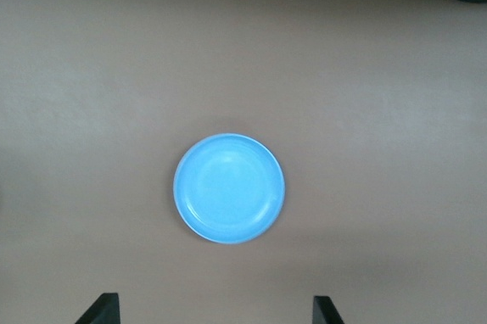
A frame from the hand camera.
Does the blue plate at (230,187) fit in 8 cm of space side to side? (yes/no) No.
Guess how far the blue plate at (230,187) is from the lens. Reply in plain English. Looks like 60 cm.
